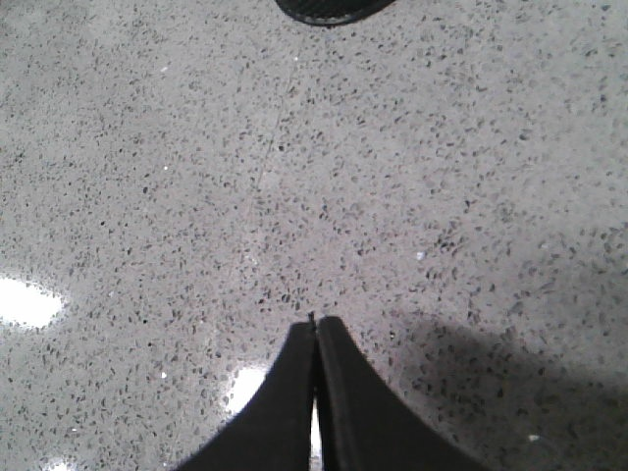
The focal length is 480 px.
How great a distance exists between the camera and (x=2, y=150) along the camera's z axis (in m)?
0.29

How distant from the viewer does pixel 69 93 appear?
28.3 cm

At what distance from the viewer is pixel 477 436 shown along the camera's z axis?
14.7 centimetres

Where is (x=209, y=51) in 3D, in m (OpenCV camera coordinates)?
(-0.055, -0.089, 0.247)

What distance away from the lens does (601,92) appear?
164 millimetres

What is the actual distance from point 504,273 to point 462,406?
0.146ft

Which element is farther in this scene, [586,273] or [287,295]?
[287,295]

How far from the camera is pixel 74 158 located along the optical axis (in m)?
0.26

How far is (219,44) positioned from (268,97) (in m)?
0.05

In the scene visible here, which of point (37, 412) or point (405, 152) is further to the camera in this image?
point (37, 412)

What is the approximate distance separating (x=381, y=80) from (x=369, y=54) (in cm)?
1.5

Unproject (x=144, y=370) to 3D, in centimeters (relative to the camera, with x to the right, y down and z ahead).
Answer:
(-7.3, 6.1, 20.3)

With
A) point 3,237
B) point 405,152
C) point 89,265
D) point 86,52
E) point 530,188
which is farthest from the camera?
point 86,52

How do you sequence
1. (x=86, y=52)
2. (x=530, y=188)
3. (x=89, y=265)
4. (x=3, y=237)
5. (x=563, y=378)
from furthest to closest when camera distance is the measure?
(x=86, y=52) → (x=3, y=237) → (x=89, y=265) → (x=530, y=188) → (x=563, y=378)

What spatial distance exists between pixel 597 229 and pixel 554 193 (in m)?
0.02

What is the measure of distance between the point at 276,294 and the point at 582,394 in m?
0.11

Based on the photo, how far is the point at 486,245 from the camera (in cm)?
16.4

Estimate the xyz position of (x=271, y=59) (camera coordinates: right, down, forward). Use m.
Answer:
(-0.022, -0.079, 0.229)

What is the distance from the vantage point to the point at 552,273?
6.03 inches

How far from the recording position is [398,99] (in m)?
0.20

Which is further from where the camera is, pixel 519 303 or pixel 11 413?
pixel 11 413

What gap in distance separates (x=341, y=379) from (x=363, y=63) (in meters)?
0.16

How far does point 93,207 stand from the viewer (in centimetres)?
24.6
